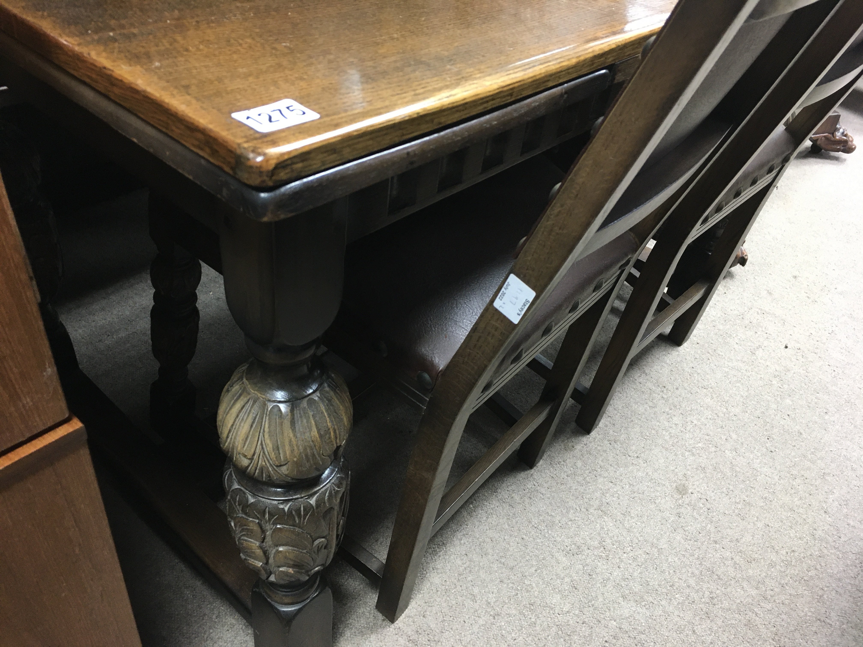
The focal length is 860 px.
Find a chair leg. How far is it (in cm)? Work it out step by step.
Location: (417, 511)
Edge pixels: (387, 618), (432, 396)
Size in the image = √((432 - 387)² + (618 - 396)²) = 227 px
Physical size ≈ 30.0 cm
Distance = focal length · physical size / size in the image = 860 · 30.0 / 227 = 113.7 cm
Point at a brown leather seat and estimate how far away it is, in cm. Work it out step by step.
Location: (461, 274)
Edge pixels: (337, 324), (627, 233)
Size in the image = √((627 - 337)² + (324 - 233)²) = 304 px
Physical size ≈ 39.4 cm
Distance = focal length · physical size / size in the image = 860 · 39.4 / 304 = 111.5 cm
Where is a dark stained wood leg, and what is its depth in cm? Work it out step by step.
Location: (172, 321)
Edge pixels: (168, 202), (175, 429)
Size in the image = √((175 - 168)² + (429 - 202)²) = 227 px
Physical size ≈ 34.5 cm
Distance = focal length · physical size / size in the image = 860 · 34.5 / 227 = 130.7 cm
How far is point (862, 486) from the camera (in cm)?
163.3
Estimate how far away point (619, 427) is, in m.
1.668
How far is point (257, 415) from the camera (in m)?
0.913
